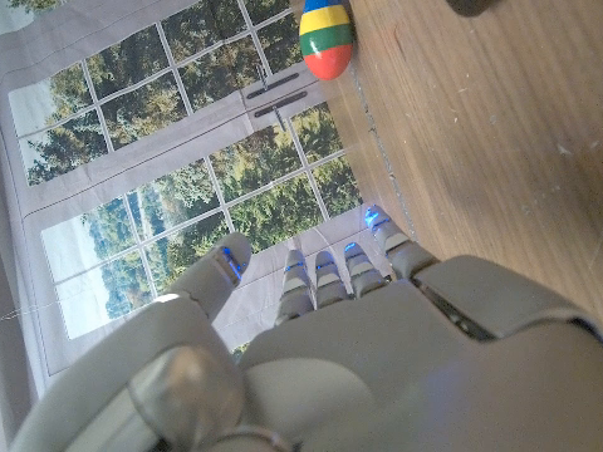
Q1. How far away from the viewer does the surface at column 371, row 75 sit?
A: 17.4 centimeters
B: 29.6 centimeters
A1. B

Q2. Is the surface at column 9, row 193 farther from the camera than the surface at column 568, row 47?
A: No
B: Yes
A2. B

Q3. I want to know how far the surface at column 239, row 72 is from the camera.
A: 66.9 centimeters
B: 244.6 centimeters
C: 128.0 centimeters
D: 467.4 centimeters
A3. A

